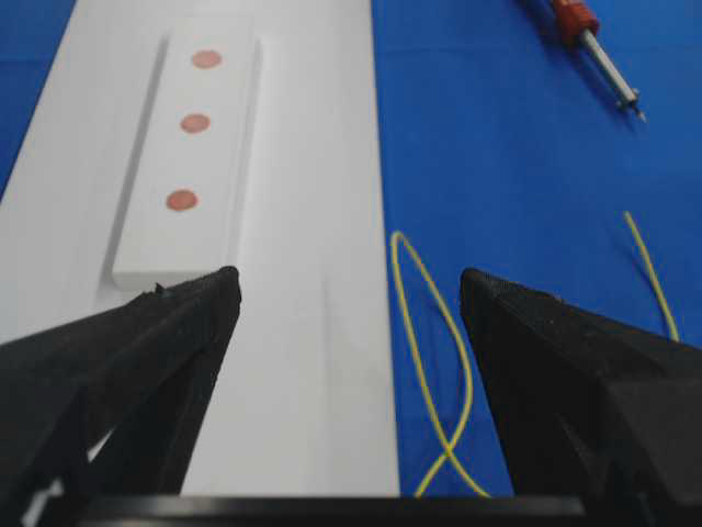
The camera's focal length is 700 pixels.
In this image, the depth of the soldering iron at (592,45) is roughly 46 cm.
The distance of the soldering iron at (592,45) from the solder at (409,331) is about 25 cm.
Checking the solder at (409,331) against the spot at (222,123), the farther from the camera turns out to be the spot at (222,123).
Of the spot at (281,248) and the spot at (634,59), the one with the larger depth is the spot at (634,59).
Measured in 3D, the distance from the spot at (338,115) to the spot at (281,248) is 12 cm.
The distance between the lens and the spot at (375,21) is 50 cm.
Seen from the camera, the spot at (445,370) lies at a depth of 34 cm.
